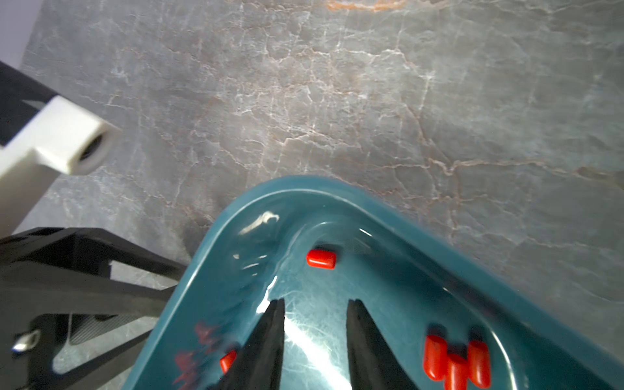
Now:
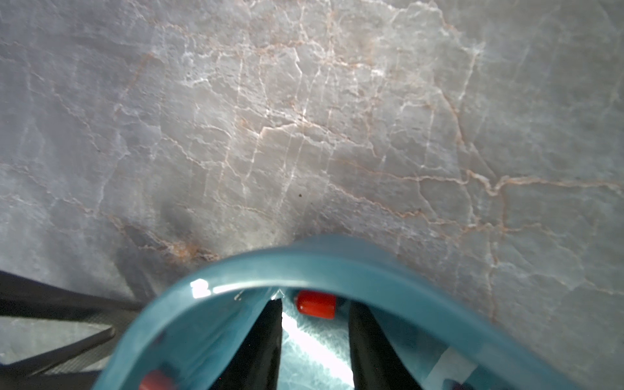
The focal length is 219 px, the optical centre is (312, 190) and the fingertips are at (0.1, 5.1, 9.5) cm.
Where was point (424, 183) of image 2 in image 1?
[398, 169]
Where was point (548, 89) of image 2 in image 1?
[482, 98]
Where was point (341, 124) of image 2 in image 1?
[338, 132]
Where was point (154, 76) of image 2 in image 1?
[217, 111]
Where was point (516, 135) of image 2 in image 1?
[462, 131]
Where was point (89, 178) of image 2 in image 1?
[171, 180]
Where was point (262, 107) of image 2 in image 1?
[285, 125]
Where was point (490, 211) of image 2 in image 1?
[448, 187]
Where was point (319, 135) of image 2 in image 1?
[323, 141]
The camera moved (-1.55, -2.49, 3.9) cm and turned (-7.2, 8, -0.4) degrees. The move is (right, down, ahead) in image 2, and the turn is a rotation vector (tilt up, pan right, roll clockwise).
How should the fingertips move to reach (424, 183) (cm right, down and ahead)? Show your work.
In image 1: (398, 169)
Lens distortion: small
Corrected for the turn = (398, 169) rotated by (7.2, -8, 0.4) degrees = (366, 143)
Parallax in x = 366 - 424 = -58 px
Pixels from centre = 366 - 312 = 54 px
Depth = (focal length * move right - pixels from centre * move ahead) / parallax = (219 * (-1.55) - 54 * 3.9) / (-58) = (-339.45 - 210.6) / (-58) = -550.05 / (-58) = 9.5 cm
Right of the camera = (x - centre x) * depth / focal length = (424 - 312) * 9.5 / 219 = 4.9 cm
Down from the camera = (y - centre y) * depth / focal length = (183 - 190) * 9.5 / 219 = -0.3 cm
Offset = (right, down, depth) - fingertips = (4.9, -0.3, 9.5) - (0.1, 5.1, 9.5) = (4.8, -5.4, 0.0) cm
Between the fingers? no
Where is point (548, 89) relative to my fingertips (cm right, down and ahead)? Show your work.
In image 1: (482, 98)
Lens distortion: small
Corrected for the turn = (482, 98) rotated by (7.2, -8, 0.4) degrees = (446, 75)
Parallax in x = 446 - 548 = -102 px
Pixels from centre = 446 - 312 = 134 px
Depth = (focal length * move right - pixels from centre * move ahead) / parallax = (219 * (-1.55) - 134 * 3.9) / (-102) = (-339.45 - 522.6) / (-102) = -862.05 / (-102) = 8.5 cm
Right of the camera ≈ 9.2 cm
Down from the camera ≈ -3.6 cm
Offset = (right, down, depth) - fingertips = (9.2, -3.6, 8.5) - (0.1, 5.1, 9.5) = (9.1, -8.7, -1.0) cm
Between the fingers? no
